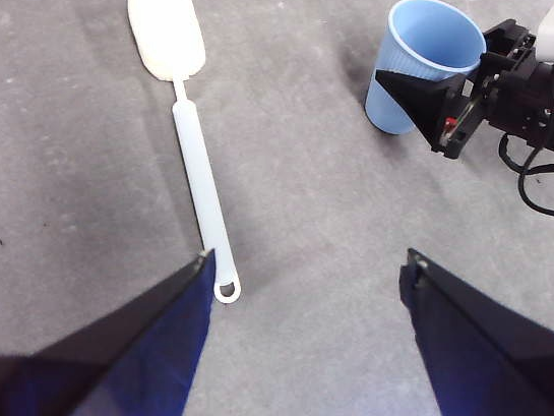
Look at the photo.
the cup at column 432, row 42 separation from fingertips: 34.8 centimetres
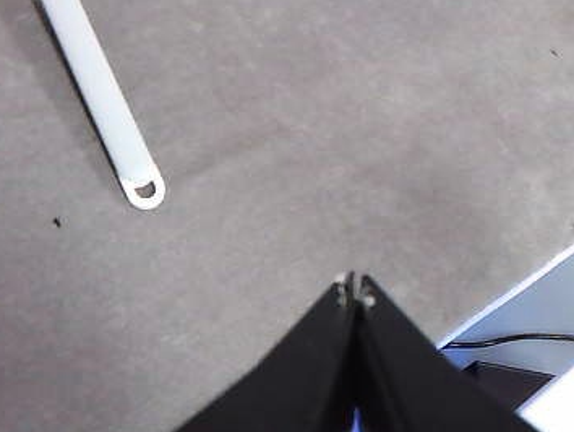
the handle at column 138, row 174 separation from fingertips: 27.1 centimetres
